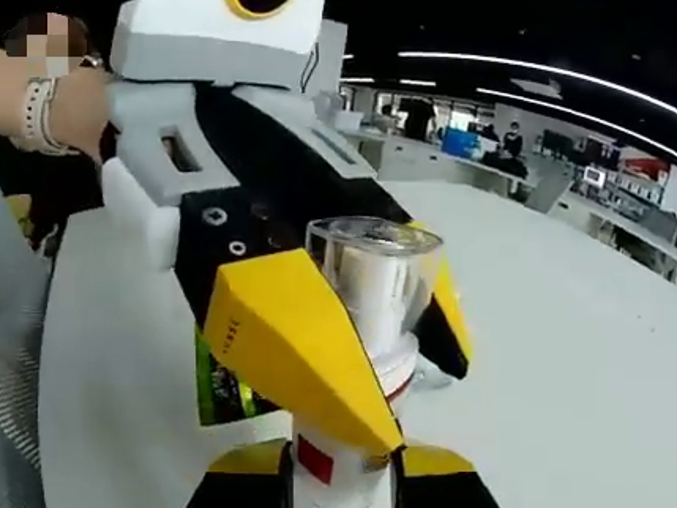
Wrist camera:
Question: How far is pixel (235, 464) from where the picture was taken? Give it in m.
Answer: around 0.079 meters

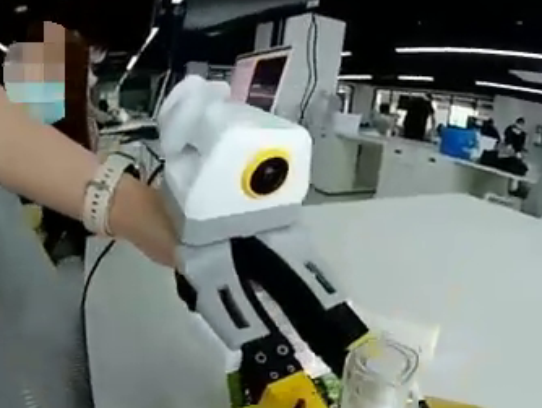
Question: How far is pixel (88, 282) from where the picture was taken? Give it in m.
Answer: around 0.422 meters

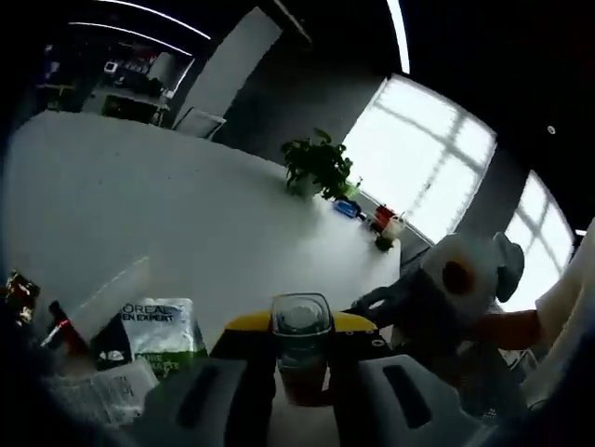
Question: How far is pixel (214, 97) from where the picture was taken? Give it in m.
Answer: around 2.134 meters

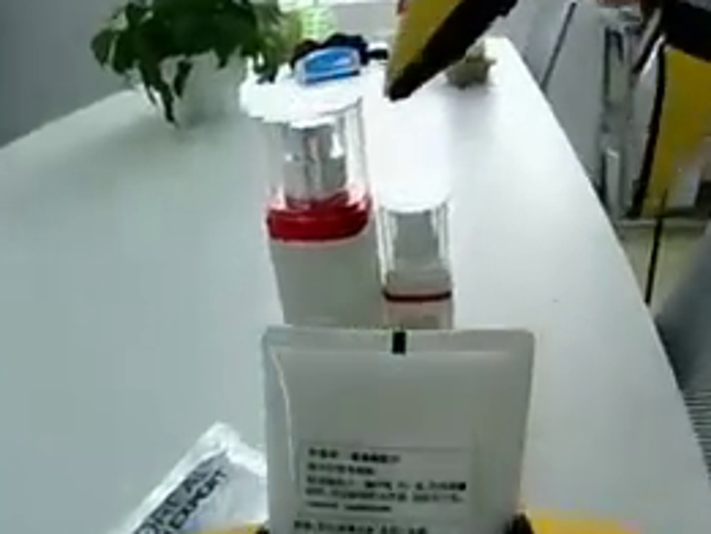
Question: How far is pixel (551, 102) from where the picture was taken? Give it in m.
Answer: around 2.203 meters

